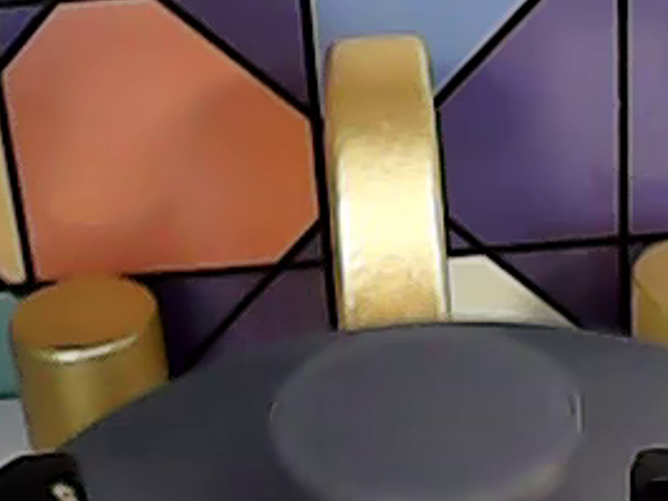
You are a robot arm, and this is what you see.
The spot at column 384, row 182 and the point at column 74, row 202: how much farther off is the second one (cm)? Roughly is fine. Number only.
7

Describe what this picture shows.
A shiny gold upright piece and shorter gold cylinders stand in front of a colorful, black-lined wall, with a smooth dark grey rounded surface in the foreground.

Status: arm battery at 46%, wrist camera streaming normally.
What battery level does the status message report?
46%

How far from the point at column 578, row 21 is the spot at column 384, row 182 (cm)? Roughly is fine. Number only.
7

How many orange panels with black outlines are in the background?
There is one orange panel.

How far would I have to move to get from the point at column 71, row 197 to the point at column 278, row 96 in a straight line (cm)? Roughly is fine. Number only.
5

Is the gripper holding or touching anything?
No, the gripper does not appear to be holding or touching anything.

